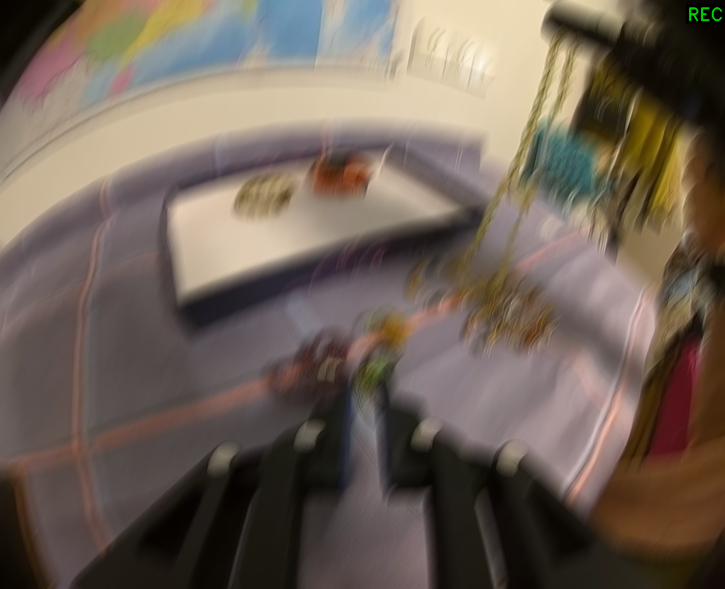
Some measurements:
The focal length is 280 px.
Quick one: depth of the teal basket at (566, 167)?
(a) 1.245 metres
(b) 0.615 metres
(b) 0.615 metres
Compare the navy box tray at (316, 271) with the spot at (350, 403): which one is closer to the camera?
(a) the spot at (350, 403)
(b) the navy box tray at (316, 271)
(a) the spot at (350, 403)
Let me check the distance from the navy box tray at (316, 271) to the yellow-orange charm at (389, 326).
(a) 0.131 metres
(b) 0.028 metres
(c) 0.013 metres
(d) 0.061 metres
(d) 0.061 metres
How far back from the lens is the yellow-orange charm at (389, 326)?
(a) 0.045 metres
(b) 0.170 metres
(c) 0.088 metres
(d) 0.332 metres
(b) 0.170 metres
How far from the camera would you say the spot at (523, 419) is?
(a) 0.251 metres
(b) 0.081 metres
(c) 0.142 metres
(c) 0.142 metres
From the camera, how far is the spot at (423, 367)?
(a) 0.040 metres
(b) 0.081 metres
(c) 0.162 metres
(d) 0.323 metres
(c) 0.162 metres
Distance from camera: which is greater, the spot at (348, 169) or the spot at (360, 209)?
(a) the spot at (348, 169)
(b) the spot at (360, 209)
(a) the spot at (348, 169)
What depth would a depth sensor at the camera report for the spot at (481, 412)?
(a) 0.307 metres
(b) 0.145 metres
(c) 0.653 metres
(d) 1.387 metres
(b) 0.145 metres
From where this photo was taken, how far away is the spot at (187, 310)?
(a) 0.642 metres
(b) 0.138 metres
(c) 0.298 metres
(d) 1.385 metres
(b) 0.138 metres
